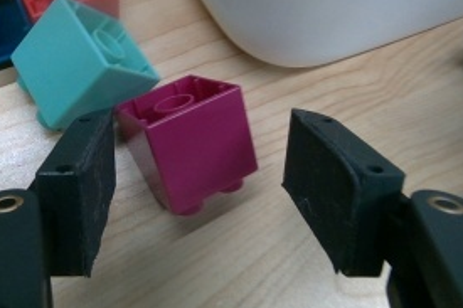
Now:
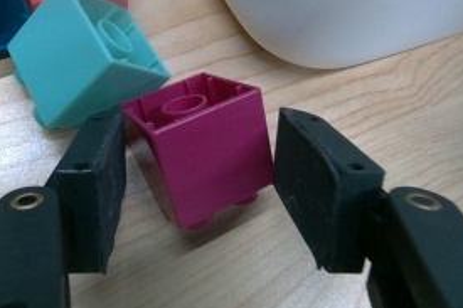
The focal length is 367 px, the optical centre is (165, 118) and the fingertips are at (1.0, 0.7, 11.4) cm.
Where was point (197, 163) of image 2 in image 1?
[187, 153]
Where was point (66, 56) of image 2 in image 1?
[66, 63]
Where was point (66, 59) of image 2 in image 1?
[66, 66]
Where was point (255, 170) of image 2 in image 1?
[239, 160]
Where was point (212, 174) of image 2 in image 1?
[201, 163]
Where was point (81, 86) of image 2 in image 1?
[80, 90]
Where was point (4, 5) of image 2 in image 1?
[6, 20]
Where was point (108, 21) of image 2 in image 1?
[102, 30]
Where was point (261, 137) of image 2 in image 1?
[244, 130]
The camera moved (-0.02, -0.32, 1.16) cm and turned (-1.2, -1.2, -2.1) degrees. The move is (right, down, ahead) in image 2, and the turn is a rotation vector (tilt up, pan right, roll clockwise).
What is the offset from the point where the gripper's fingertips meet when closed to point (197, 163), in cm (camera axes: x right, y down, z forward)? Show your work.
In image 1: (187, 153)
Lens distortion: small
With the camera's turn undone = (187, 153) rotated by (1.2, 1.2, 2.1) degrees = (194, 146)
Shift in y = 146 − 163 = -17 px
Pixels from centre = 146 − 118 = 28 px
Depth = (focal length × move down − pixels from centre × move ahead) ÷ shift = (367 × (-0.32) − 28 × 1.16) ÷ (-17) = (-117.44 − 32.48) ÷ (-17) = -149.92 ÷ (-17) = 8.8 cm
Right of the camera = (x − centre x) × depth ÷ focal length = (197 − 165) × 8.8 ÷ 367 = 0.8 cm
Down from the camera = (y − centre y) × depth ÷ focal length = (163 − 118) × 8.8 ÷ 367 = 1.1 cm
From the fingertips = (right, down, depth) − fingertips = (0.8, 1.1, 8.8) − (1.0, 0.7, 11.4) = (-0.2, 0.4, -2.6) cm
Would the fingertips close on that exact spot? maybe
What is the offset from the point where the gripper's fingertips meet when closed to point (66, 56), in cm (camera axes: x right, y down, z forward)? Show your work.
In image 1: (66, 63)
Lens distortion: small
With the camera's turn undone = (66, 63) rotated by (1.2, 1.2, 2.1) degrees = (76, 52)
Shift in x = 76 − 66 = 10 px
Pixels from centre = 76 − 165 = -89 px
Depth = (focal length × move right − pixels from centre × move ahead) ÷ shift = (367 × (-0.02) − (-89) × 1.16) ÷ 10 = (-7.34 − (-103.24)) ÷ 10 = 95.9 ÷ 10 = 9.6 cm
Right of the camera = (x − centre x) × depth ÷ focal length = (66 − 165) × 9.6 ÷ 367 = -2.6 cm
Down from the camera = (y − centre y) × depth ÷ focal length = (56 − 118) × 9.6 ÷ 367 = -1.6 cm
From the fingertips = (right, down, depth) − fingertips = (-2.6, -1.6, 9.6) − (1.0, 0.7, 11.4) = (-3.6, -2.3, -1.8) cm
Would the fingertips close on that exact spot? no
